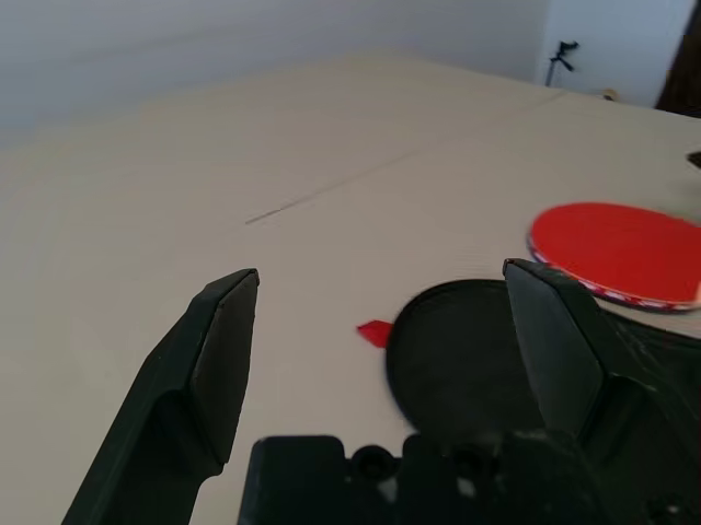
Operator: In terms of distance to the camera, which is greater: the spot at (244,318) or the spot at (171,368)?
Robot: The spot at (244,318).
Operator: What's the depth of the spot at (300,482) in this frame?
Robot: 0.060 metres.
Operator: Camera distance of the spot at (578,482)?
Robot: 0.056 metres.
